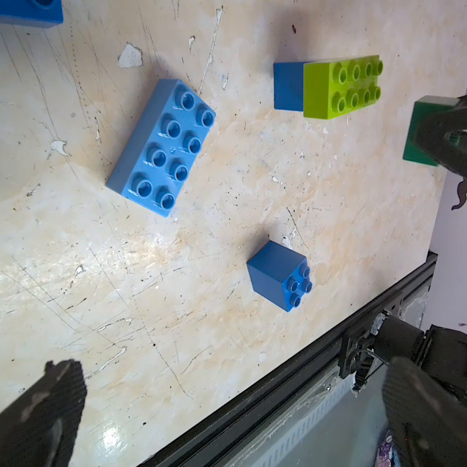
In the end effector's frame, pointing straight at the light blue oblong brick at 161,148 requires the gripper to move up.
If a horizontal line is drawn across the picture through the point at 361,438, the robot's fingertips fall above it.
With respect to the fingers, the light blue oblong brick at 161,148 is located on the left.
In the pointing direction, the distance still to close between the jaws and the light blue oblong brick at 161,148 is 10 centimetres.
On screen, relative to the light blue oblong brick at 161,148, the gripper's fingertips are lower.
